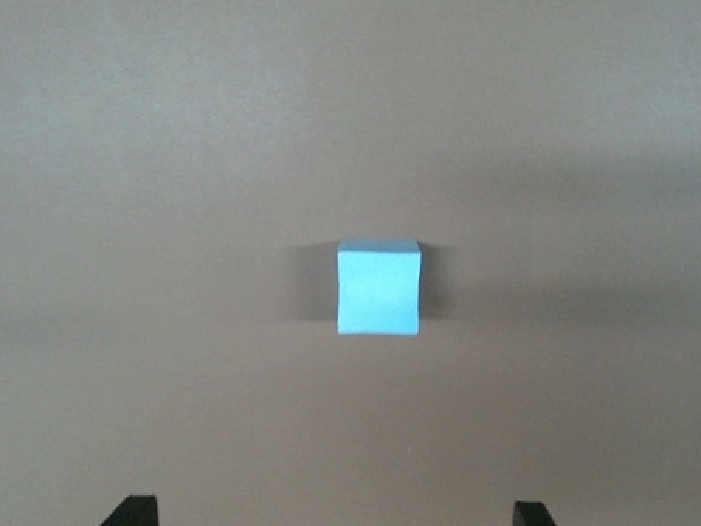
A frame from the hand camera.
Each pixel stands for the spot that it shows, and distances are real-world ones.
Q1. How far from the point at <580, 509> is the point at <467, 349>? No need to be exact.
A1. 19 centimeters

Q2. Report the depth value at the point at <168, 34>. No need to be exact.
A2. 46 centimeters

Q3. From the point at <569, 112>, how far is the point at <552, 159>? No need to be exact.
A3. 4 centimeters

